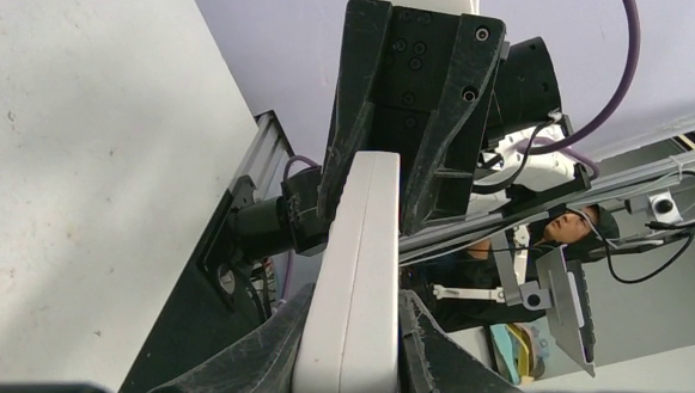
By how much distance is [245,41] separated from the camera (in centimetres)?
79.2

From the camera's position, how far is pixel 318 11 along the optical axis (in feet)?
2.52

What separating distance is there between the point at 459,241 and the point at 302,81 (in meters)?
0.38

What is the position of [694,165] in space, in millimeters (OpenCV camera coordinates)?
(562, -51, 806)

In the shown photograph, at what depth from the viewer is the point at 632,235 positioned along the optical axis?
2.594ft

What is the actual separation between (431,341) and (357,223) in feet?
0.20

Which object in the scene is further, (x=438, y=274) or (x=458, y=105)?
(x=438, y=274)

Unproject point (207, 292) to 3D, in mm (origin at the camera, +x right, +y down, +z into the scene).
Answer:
(-134, 92, 500)

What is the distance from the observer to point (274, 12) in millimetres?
770

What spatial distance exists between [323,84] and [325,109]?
4.1 centimetres

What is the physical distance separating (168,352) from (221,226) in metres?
0.17

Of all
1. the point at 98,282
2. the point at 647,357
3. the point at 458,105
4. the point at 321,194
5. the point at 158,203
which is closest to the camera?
the point at 321,194

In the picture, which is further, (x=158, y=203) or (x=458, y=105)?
(x=158, y=203)

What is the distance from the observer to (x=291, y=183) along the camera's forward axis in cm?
54.7

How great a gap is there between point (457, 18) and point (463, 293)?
4.699 feet

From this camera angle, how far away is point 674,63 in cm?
83.5

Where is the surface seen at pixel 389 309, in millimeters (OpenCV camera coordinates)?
(9, 24, 109)

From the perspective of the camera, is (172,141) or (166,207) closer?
(166,207)

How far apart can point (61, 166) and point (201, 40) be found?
13.91 inches

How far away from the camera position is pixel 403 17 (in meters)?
0.27

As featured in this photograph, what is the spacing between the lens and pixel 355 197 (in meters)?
0.17

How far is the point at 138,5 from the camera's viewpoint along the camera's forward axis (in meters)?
0.55

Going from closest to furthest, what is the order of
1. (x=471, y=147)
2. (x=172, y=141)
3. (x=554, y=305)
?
1. (x=471, y=147)
2. (x=172, y=141)
3. (x=554, y=305)
